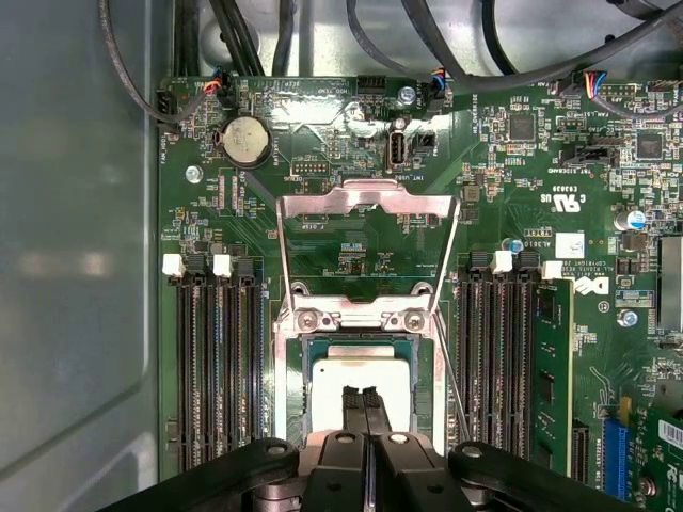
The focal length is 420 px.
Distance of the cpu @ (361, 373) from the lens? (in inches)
~7.2 in
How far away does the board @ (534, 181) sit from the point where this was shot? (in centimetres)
~19.1 cm
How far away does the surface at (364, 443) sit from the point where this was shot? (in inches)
~4.6 in
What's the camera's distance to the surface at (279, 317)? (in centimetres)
~18.9 cm
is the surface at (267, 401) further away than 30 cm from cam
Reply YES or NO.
NO
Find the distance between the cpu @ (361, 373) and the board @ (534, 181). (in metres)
~0.116 m
